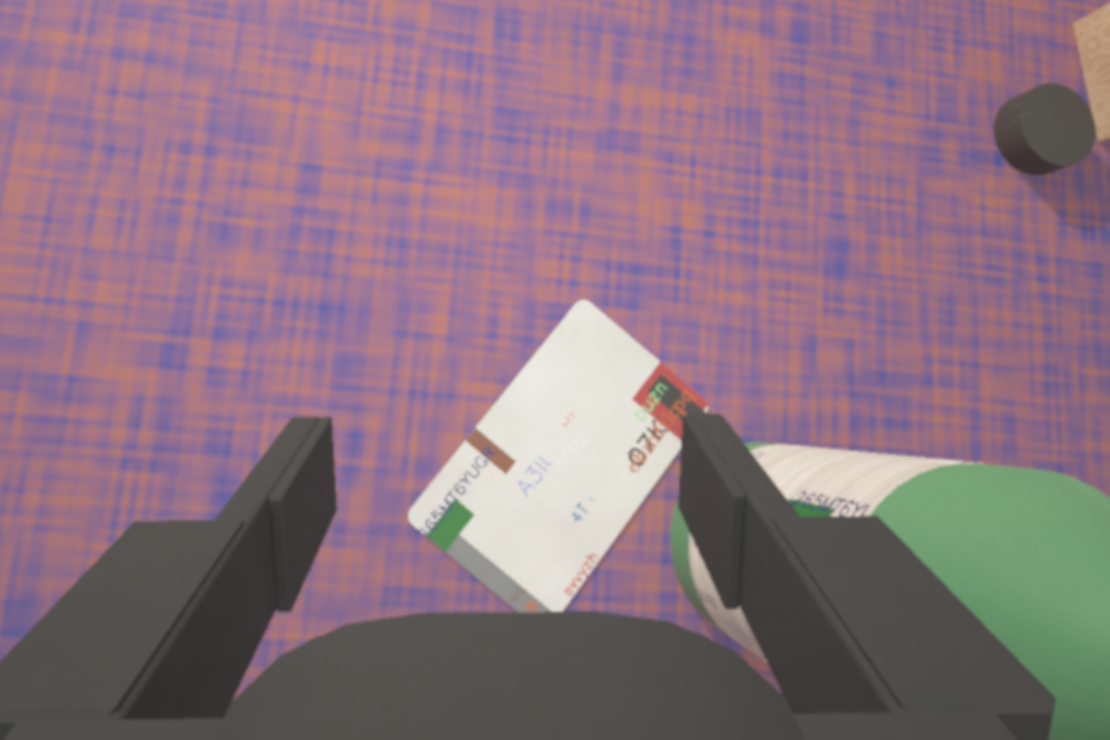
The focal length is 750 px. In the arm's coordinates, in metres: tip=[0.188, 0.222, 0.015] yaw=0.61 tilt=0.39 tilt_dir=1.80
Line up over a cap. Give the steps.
Cap: pixel (1045, 129)
Where the gripper would land: (474, 446)
Error right in the picture ~ 0.198 m
Error up in the picture ~ 0.107 m
Picture right, in the arm's axes = (cos(yaw), sin(yaw)) = (cos(0.61), sin(0.61)) = (0.820, 0.573)
Picture up, in the arm's axes = (-sin(yaw), cos(yaw)) = (-0.573, 0.820)
Move = error right * picture right + error up * picture up = 0.198 * (0.820, 0.573) + 0.107 * (-0.573, 0.820) = (0.101, 0.201) m
Goal = tip + move = (0.188, 0.222) + (0.101, 0.201) = (0.289, 0.423) m
Length of the move = sqrt(0.101**2 + 0.201**2) = 0.225 m
Lined up already (within 0.02 m)? 0.225 >= 0.02, so no
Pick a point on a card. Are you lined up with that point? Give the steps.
Card: pixel (558, 463)
Where the gripper would land: (474, 446)
Error right in the picture ~ 0.025 m
Error up in the picture ~ -0.006 m
Picture right, in the arm's axes = (cos(yaw), sin(yaw)) = (cos(0.61), sin(0.61)) = (0.820, 0.573)
Picture up, in the arm's axes = (-sin(yaw), cos(yaw)) = (-0.573, 0.820)
Move = error right * picture right + error up * picture up = 0.025 * (0.820, 0.573) + (-0.006) * (-0.573, 0.820) = (0.024, 0.009) m
Goal = tip + move = (0.188, 0.222) + (0.024, 0.009) = (0.212, 0.231) m
Length of the move = sqrt(0.024**2 + 0.009**2) = 0.026 m
Lined up (within 0.02 m)? 0.026 >= 0.02, so no
